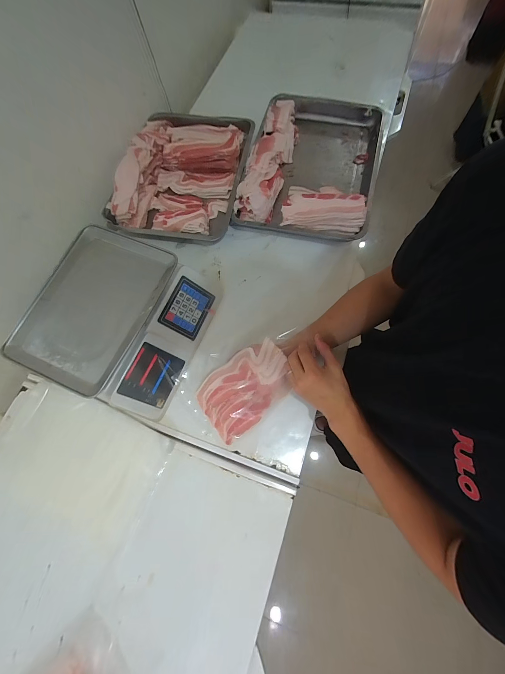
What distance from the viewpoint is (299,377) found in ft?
1.425

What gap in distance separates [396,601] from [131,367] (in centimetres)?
220.9

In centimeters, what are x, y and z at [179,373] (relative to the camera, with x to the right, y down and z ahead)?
(-15.9, 7.9, 55.8)

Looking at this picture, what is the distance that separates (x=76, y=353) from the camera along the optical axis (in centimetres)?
50.7

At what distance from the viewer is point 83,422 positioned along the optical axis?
1.793ft

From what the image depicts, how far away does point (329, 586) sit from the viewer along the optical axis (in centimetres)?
158.8

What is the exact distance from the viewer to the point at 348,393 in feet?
1.426

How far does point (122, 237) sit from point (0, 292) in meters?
0.313

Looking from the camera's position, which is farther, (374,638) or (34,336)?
(374,638)

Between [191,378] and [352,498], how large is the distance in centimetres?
127.8

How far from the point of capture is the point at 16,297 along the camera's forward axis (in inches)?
23.90

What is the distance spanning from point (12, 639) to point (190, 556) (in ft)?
1.062

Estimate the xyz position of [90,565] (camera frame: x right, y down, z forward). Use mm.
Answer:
(-294, 415, 468)

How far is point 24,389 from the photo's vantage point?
1.923ft

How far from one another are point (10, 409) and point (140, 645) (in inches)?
20.38

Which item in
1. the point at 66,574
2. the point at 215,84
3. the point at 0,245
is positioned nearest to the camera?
the point at 66,574

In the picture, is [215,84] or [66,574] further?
[215,84]

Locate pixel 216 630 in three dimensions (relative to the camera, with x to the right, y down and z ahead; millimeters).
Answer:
(-62, 502, 441)

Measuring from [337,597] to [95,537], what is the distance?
182.9cm

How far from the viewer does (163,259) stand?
55.1 cm

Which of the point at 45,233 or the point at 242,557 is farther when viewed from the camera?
the point at 45,233

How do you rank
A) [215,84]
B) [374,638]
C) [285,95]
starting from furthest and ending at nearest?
[374,638], [285,95], [215,84]

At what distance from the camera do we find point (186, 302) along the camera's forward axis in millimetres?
576
